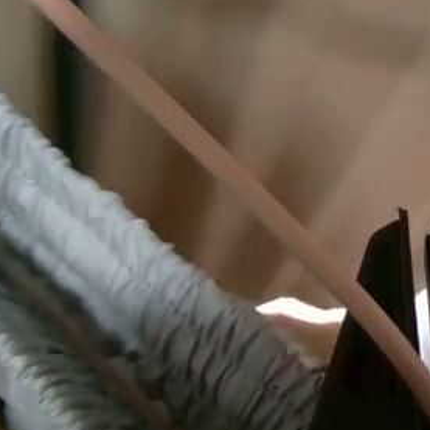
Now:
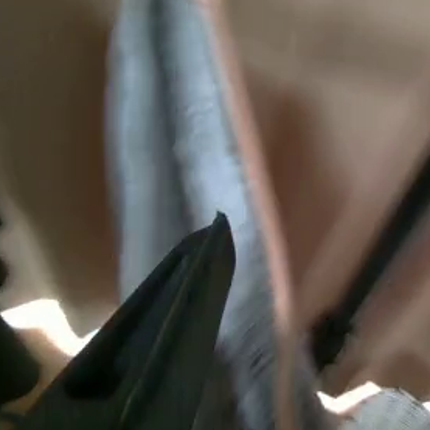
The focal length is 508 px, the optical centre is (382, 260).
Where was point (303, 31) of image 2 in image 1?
out of view
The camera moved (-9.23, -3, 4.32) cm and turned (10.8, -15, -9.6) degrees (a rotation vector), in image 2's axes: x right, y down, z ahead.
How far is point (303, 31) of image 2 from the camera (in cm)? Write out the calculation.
Same point in image 1: out of view, so can't triangulate
Estimated depth: about 41.0 cm
